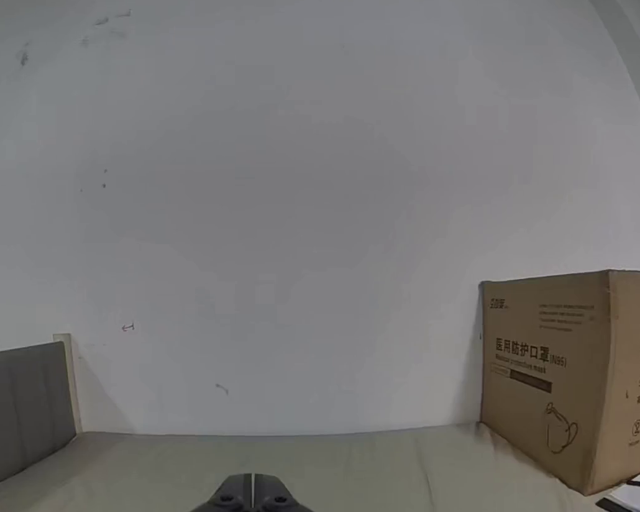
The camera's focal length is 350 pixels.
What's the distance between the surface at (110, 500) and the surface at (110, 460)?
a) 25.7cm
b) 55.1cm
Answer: a) 25.7cm
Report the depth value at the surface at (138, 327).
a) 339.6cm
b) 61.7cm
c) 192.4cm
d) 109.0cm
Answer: d) 109.0cm
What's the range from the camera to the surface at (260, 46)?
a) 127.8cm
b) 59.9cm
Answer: a) 127.8cm
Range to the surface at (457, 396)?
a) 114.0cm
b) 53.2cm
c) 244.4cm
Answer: a) 114.0cm
